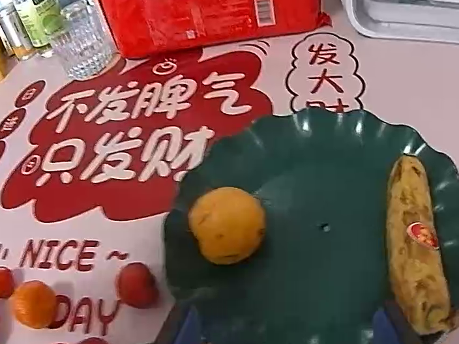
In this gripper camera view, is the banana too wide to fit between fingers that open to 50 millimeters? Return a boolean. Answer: false
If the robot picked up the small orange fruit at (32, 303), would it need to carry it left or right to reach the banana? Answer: right
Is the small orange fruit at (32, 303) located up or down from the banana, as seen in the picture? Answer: down
